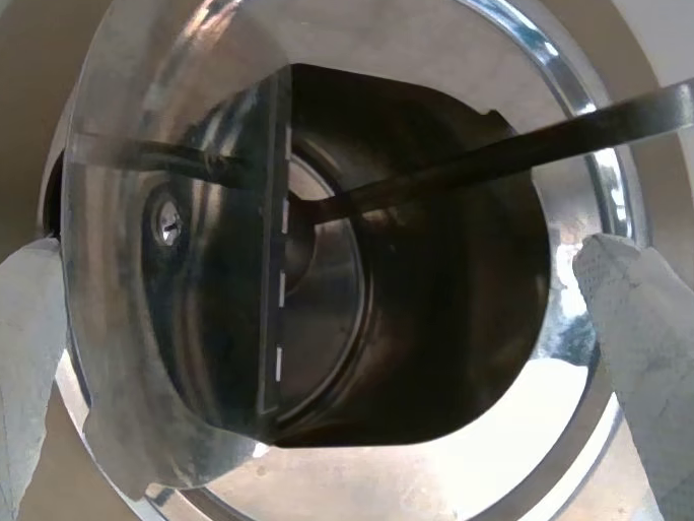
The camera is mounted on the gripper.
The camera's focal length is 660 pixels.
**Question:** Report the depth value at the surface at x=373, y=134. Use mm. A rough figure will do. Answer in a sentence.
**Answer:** From where the picture was taken, the surface at x=373, y=134 is about 253 millimetres away.

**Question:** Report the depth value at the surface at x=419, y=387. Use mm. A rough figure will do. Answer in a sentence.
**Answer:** From where the picture was taken, the surface at x=419, y=387 is about 254 millimetres away.

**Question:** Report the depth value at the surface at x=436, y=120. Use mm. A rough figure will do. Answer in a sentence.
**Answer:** From where the picture was taken, the surface at x=436, y=120 is about 259 millimetres away.

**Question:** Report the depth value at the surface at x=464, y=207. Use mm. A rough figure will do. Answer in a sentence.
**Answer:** From where the picture was taken, the surface at x=464, y=207 is about 259 millimetres away.

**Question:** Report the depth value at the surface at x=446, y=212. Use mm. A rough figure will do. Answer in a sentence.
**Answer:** From where the picture was taken, the surface at x=446, y=212 is about 258 millimetres away.

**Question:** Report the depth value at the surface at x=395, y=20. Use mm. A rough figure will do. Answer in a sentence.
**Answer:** From where the picture was taken, the surface at x=395, y=20 is about 264 millimetres away.

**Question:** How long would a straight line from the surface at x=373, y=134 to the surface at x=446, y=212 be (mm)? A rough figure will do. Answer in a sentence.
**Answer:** The surface at x=373, y=134 and the surface at x=446, y=212 sit about 41 millimetres from each other.

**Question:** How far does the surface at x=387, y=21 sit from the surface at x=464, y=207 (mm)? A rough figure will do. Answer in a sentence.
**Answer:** The estimated distance from the surface at x=387, y=21 to the surface at x=464, y=207 is 78 millimetres.

